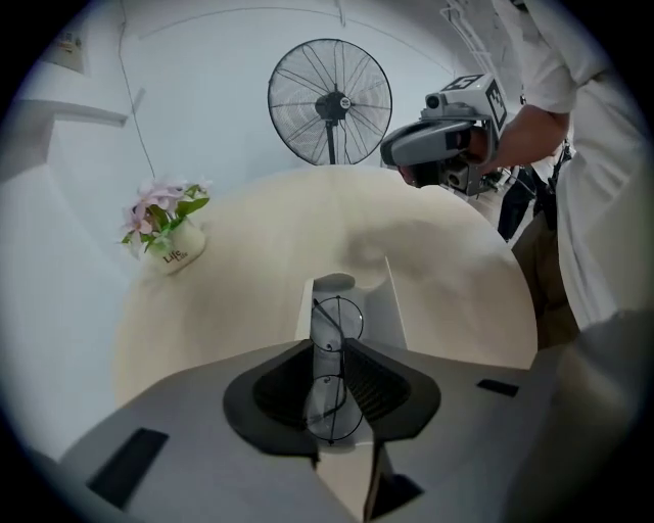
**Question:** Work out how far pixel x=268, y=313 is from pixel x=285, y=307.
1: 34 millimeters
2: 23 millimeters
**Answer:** 2: 23 millimeters

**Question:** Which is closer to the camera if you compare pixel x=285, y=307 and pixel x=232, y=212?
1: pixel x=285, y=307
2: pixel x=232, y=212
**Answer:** 1: pixel x=285, y=307

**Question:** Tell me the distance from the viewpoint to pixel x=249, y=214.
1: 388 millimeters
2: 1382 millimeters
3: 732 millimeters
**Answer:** 1: 388 millimeters

